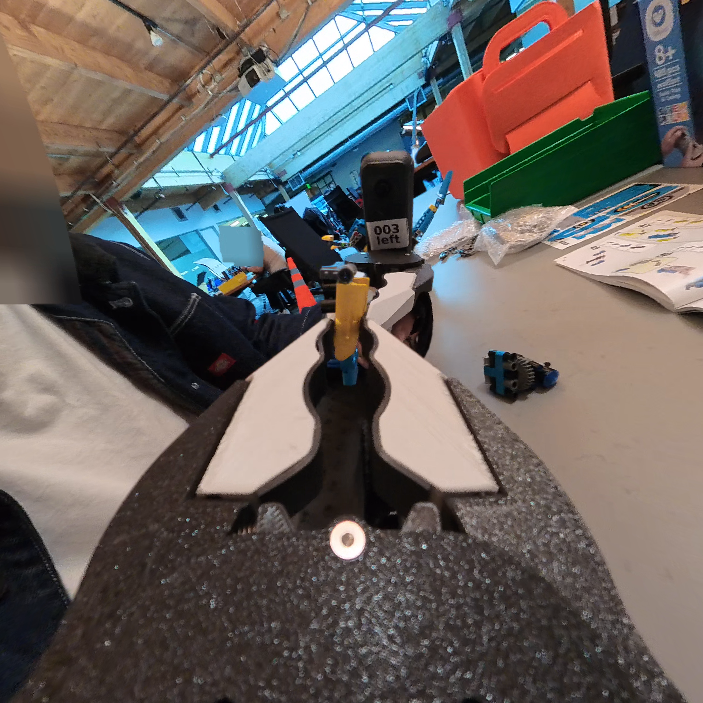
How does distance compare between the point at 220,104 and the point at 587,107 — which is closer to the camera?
the point at 587,107

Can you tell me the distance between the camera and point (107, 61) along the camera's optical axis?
10.524 feet

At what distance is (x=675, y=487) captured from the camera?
158mm

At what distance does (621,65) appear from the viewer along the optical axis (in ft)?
3.23

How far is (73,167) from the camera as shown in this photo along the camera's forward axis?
169.10 inches

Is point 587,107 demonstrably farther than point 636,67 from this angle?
No

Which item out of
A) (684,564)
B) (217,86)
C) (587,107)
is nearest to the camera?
(684,564)

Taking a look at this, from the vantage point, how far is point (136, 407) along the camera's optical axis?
317mm

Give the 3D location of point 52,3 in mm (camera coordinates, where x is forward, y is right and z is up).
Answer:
(2542, -2580, 3000)

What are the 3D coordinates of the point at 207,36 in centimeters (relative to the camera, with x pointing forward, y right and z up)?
(373.6, -182.0, 399.1)

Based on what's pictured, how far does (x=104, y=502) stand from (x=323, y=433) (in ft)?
0.64

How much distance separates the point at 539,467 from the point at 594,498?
0.15 m

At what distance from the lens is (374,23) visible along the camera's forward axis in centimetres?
477.3

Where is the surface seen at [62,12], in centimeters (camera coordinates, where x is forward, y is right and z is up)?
(265.9, -260.3, 305.5)

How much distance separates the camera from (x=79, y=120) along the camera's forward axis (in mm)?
3733

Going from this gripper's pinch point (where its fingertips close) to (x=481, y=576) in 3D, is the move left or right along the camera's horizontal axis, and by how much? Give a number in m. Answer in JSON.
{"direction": "right", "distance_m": 0.022}

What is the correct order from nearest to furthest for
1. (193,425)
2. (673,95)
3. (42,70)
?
(193,425) → (673,95) → (42,70)

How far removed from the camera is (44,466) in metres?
0.24

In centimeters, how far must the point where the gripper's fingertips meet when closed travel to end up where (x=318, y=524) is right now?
16.7

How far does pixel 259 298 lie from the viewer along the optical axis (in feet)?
12.88

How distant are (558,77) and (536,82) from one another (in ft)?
0.15

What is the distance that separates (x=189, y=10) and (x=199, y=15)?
0.481 ft

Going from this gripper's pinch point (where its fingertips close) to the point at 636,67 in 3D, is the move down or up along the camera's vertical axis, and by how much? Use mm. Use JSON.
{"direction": "up", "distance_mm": 692}

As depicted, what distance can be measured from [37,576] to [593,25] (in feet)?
3.67

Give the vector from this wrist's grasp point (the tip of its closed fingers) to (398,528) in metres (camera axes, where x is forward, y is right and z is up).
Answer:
(0.061, 0.035, -0.143)

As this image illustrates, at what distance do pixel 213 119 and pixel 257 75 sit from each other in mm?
1004

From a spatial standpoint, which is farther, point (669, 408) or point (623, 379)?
point (623, 379)
